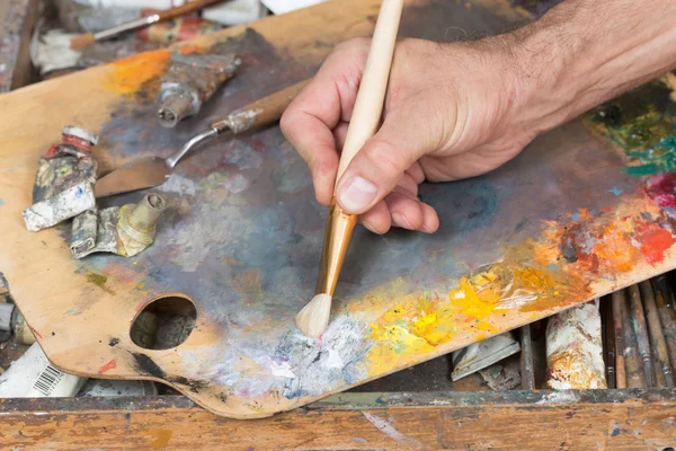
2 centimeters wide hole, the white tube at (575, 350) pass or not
No.
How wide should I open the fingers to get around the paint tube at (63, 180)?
3.6 centimeters, roughly.
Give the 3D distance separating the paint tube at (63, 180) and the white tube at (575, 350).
Best guess: 30.9 centimeters.
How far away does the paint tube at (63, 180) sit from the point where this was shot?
About 62.5 centimeters.
